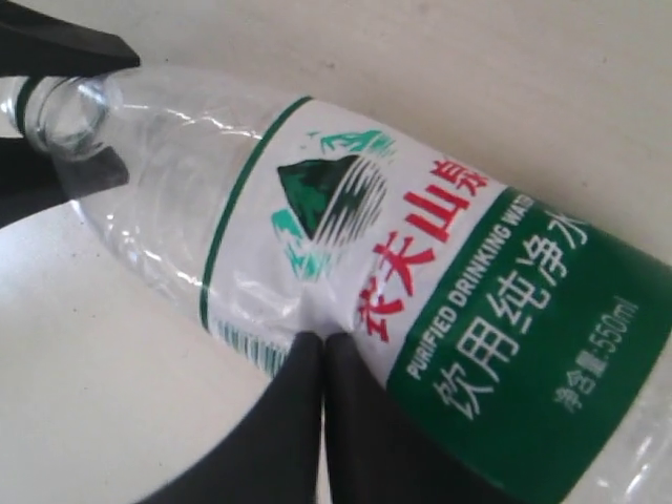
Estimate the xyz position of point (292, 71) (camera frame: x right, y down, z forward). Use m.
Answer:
(-0.012, -0.046, 0.153)

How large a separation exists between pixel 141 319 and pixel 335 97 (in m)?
0.123

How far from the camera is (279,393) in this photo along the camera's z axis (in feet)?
0.286

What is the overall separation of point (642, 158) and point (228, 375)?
149 millimetres

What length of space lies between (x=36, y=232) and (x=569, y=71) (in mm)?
217

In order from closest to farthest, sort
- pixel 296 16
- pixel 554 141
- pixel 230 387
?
pixel 554 141 → pixel 296 16 → pixel 230 387

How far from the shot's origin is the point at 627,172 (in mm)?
119

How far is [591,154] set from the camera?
0.399 feet

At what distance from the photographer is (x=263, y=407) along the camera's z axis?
0.272 ft

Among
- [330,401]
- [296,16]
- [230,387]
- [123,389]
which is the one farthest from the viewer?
[123,389]

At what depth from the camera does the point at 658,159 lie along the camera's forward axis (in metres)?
0.116

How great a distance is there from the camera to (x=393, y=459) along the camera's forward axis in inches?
2.71

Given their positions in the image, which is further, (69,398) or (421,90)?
(69,398)

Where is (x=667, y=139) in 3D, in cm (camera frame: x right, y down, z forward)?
(7.3, -1.9, 11.4)

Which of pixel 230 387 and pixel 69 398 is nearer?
pixel 230 387

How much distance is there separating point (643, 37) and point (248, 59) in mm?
104

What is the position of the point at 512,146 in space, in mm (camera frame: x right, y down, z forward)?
(44, -20, 129)

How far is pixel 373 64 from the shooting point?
141 mm

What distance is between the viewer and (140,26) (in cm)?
17.5

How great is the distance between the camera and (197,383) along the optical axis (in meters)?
0.200

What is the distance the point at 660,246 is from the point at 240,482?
0.348ft

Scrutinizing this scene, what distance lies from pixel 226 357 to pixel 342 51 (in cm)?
11.6

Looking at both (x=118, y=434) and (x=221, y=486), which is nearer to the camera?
(x=221, y=486)
